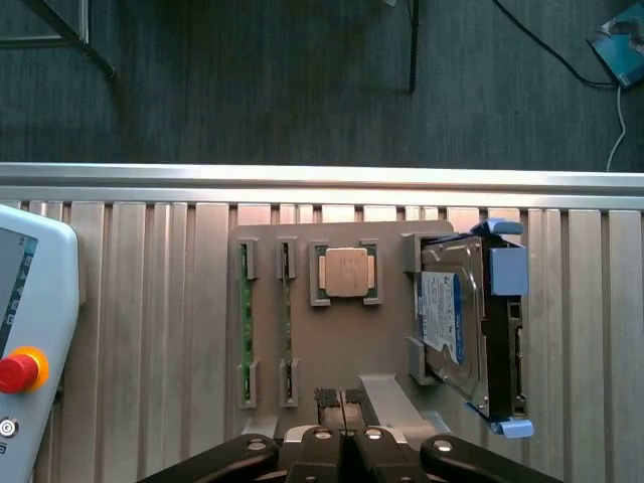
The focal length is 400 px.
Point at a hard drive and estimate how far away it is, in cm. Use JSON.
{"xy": [473, 281], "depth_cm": 23.2}
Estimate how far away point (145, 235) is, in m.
0.378
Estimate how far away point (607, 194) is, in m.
0.385
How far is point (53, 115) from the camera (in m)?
1.204
